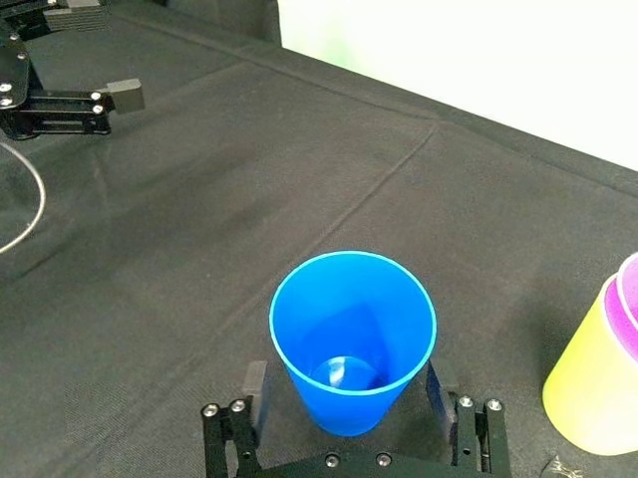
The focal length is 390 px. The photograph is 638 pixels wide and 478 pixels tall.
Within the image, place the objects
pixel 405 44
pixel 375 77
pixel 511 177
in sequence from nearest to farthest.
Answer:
pixel 511 177, pixel 405 44, pixel 375 77

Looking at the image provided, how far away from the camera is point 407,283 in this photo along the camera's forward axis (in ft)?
0.545

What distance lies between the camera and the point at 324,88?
17.41 inches

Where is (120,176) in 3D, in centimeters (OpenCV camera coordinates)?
(-17.8, -6.0, 34.2)

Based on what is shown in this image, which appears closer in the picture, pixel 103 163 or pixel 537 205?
pixel 537 205

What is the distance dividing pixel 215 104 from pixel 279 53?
0.141 metres

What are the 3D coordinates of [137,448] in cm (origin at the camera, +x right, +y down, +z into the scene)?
(-9.4, 10.3, 19.6)

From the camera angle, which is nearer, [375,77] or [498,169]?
[498,169]

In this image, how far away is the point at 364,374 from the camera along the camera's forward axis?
21.8 centimetres

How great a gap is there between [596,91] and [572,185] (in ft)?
1.057

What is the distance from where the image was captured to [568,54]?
0.538 m

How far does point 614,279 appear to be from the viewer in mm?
159

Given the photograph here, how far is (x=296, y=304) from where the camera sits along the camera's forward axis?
0.588ft

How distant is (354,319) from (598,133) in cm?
57.2

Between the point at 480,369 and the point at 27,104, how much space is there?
0.956 feet

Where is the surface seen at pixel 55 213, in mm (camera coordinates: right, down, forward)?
(-214, -25, 311)

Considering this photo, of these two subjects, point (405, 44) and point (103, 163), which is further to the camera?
point (405, 44)

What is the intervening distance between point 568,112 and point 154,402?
2.138 feet

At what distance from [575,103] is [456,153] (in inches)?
13.64

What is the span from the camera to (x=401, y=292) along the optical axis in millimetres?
170

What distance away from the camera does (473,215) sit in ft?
1.000

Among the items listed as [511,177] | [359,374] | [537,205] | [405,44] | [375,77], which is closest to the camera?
[359,374]

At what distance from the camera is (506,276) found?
0.266 meters
